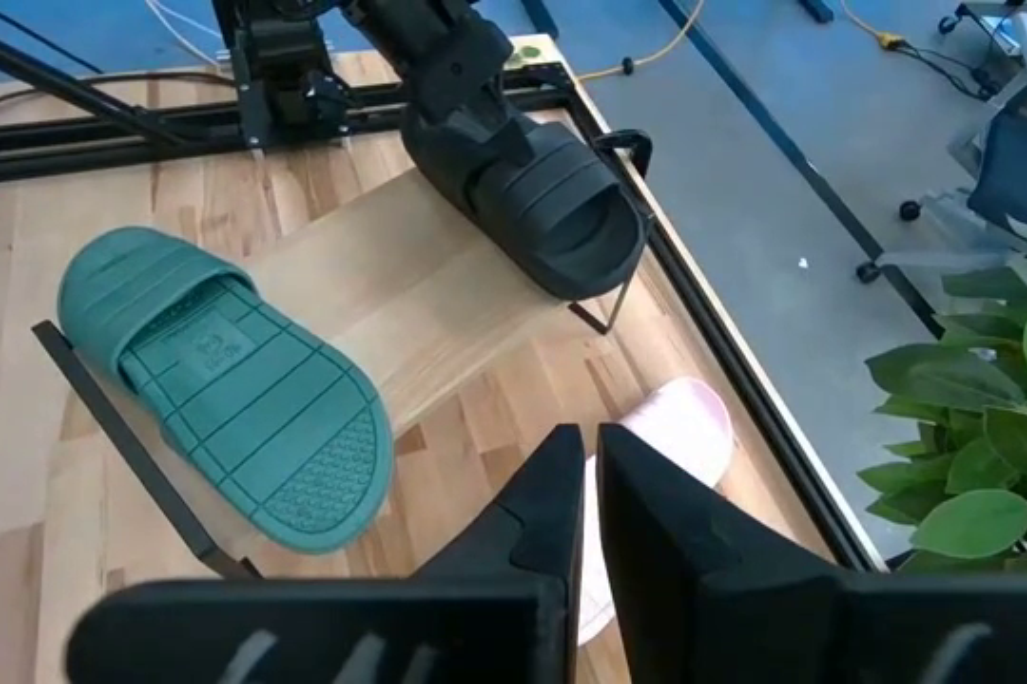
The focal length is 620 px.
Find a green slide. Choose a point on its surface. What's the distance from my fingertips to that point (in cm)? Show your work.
Where the fingertips would meet: pixel (597, 449), depth ≈ 10.9 cm
Green slide: pixel (265, 405), depth ≈ 35.4 cm
Ahead = object depth - fingertip depth = 35.4 - 10.9 = 24.5 cm
Right of the fingertips ≈ -16.6 cm
Down from the fingertips ≈ 1.7 cm
Distance = √(ahead² + right² + down²) = √(24.5² + (-16.6)² + 1.7²) = 29.6 cm
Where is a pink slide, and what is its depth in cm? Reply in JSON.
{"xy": [679, 420], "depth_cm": 55.6}
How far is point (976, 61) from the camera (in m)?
2.973
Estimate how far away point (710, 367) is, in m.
0.664
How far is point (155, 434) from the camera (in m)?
0.355
